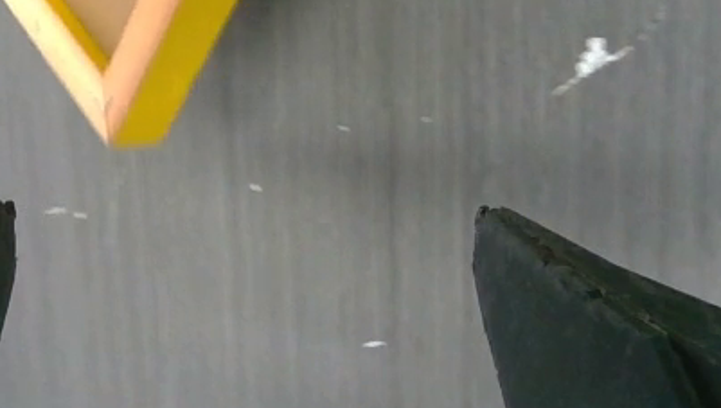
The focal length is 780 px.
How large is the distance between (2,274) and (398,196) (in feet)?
0.474

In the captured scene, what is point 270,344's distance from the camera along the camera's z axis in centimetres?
30.0

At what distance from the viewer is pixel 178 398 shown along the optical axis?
0.333m

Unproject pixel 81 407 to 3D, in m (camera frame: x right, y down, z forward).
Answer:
(-0.134, 0.097, 0.368)

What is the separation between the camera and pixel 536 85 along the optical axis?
0.227 meters

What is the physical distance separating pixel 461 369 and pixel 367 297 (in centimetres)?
3.8

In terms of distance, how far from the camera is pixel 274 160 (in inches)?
10.93

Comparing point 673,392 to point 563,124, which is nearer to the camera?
point 673,392

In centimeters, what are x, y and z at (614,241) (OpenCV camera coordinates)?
(6.9, 1.0, 22.9)

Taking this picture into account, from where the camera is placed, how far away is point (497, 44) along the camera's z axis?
0.229 metres

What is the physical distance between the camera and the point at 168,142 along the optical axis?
11.79 inches

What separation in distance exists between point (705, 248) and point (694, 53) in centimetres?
5.1

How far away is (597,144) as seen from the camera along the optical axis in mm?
224

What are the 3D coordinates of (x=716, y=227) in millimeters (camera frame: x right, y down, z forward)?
(91, 5, 216)

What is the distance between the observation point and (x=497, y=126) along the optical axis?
23.6 centimetres

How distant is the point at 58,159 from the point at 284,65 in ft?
0.432

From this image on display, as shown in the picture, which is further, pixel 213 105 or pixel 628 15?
pixel 213 105

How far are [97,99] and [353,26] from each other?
84mm

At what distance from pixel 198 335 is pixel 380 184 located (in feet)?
0.362

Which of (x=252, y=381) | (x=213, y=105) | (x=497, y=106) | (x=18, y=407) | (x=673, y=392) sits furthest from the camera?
(x=18, y=407)

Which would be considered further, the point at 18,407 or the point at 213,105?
the point at 18,407

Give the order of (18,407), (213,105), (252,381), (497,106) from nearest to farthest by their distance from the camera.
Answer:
(497,106) → (213,105) → (252,381) → (18,407)

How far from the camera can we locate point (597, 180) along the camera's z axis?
0.743 feet
